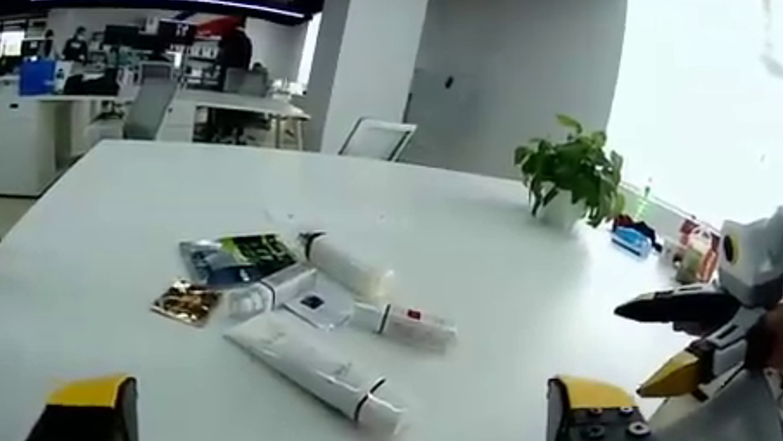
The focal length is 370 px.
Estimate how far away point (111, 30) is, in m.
4.235
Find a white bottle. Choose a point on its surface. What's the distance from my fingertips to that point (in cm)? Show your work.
Where the fingertips would meet: pixel (336, 359), depth ≈ 12.4 cm
White bottle: pixel (403, 324), depth ≈ 38.2 cm
Forward = object depth − fingertip depth = 38.2 − 12.4 = 25.8 cm
Right of the fingertips ≈ 6.8 cm
Down from the fingertips ≈ 6.5 cm
Straight-line distance = √(forward² + right² + down²) = √(25.8² + 6.8² + 6.5²) = 27.5 cm
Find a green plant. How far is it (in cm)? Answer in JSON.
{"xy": [576, 166], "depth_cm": 88.4}
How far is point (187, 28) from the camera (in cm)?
432.7
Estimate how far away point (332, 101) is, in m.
2.891
